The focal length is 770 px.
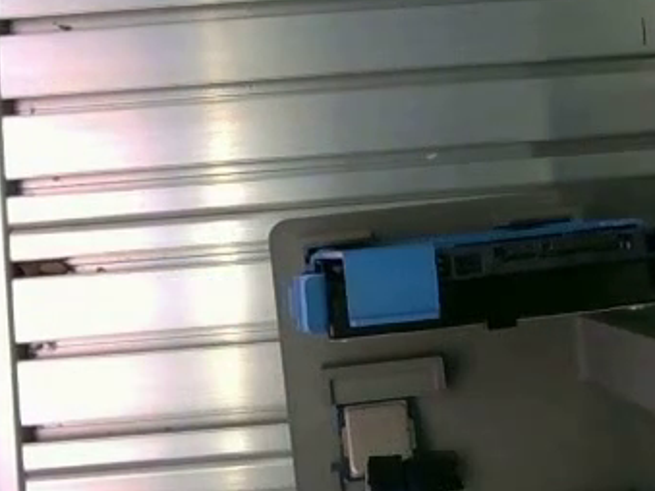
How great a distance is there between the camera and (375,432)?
1.191 feet

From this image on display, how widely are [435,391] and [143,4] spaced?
0.776 feet

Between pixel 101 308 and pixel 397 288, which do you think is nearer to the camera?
pixel 397 288

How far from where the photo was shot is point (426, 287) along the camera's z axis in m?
0.218

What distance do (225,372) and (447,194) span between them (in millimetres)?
139

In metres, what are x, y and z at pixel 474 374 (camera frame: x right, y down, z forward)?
(0.071, 0.061, 0.370)

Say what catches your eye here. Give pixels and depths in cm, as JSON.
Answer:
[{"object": "disk", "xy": [497, 275], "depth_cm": 22.2}]

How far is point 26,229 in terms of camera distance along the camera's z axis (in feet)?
1.253

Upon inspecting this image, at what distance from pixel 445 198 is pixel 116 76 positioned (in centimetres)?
17.4

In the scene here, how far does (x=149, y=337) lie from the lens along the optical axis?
1.252ft

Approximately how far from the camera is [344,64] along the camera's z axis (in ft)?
1.238

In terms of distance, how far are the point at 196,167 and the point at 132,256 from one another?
54mm

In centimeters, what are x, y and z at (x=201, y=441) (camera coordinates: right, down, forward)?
(-6.1, 9.5, 38.2)

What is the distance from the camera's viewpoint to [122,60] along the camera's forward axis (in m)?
0.379

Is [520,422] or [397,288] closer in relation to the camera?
[397,288]

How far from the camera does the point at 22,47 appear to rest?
1.244 ft

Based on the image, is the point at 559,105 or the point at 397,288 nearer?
the point at 397,288

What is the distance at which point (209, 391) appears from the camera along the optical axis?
38.1 centimetres
